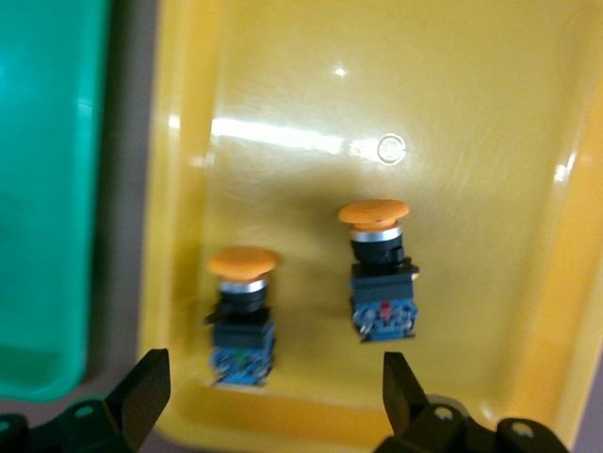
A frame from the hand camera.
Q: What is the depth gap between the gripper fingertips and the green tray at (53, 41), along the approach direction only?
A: 7.3 cm.
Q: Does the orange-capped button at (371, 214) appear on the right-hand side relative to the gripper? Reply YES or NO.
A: YES.
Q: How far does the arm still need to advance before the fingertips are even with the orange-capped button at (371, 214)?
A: 4.5 cm.
